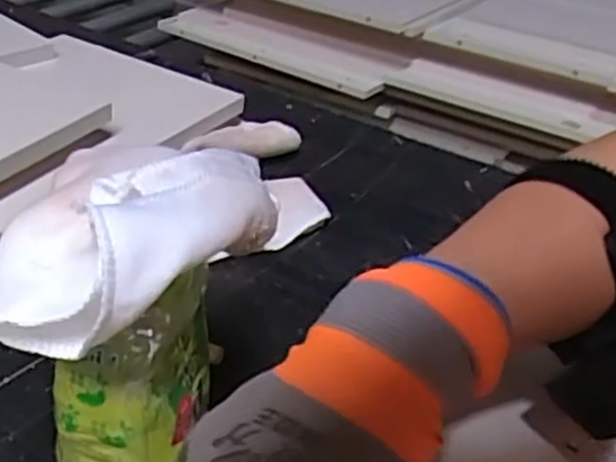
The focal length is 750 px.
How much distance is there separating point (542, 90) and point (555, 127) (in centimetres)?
8.6

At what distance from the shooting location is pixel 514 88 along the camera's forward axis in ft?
5.477

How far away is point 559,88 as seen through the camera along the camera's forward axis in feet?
5.433

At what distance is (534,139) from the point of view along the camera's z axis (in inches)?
68.82

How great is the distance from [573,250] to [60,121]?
625mm

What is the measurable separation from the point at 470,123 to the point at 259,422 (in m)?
1.592

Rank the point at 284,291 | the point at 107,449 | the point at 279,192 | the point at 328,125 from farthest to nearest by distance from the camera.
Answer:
the point at 328,125 > the point at 279,192 > the point at 284,291 > the point at 107,449

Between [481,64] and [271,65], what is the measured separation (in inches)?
18.52

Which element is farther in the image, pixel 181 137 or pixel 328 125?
pixel 328 125

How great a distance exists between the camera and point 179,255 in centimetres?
27.0

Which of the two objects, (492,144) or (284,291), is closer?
(284,291)

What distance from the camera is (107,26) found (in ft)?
8.689

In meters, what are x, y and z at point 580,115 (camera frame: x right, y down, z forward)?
(0.543, -0.239, 1.681)

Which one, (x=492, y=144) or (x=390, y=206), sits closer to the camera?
(x=390, y=206)

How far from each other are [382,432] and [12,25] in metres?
0.694

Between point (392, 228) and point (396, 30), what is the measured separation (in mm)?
1093

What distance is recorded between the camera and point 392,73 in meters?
1.746

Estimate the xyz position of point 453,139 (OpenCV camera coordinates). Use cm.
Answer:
(32.4, -21.3, 184.0)

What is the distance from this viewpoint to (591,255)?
1.067ft

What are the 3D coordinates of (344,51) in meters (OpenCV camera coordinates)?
(0.075, -0.417, 1.779)

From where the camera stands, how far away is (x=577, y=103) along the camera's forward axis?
5.497 feet

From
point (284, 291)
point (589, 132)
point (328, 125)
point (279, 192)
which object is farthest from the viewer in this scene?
point (589, 132)

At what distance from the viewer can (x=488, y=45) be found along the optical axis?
67.36 inches
